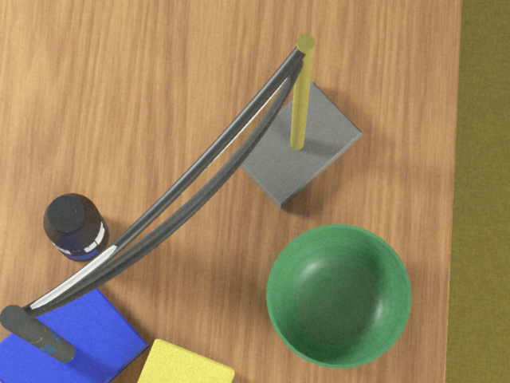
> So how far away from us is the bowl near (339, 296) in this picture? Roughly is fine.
118 cm
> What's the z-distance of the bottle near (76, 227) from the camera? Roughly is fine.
110 cm
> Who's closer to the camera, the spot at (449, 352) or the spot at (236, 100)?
The spot at (236, 100)
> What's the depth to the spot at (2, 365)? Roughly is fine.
116 cm
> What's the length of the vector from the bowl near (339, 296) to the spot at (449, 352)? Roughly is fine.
84 cm
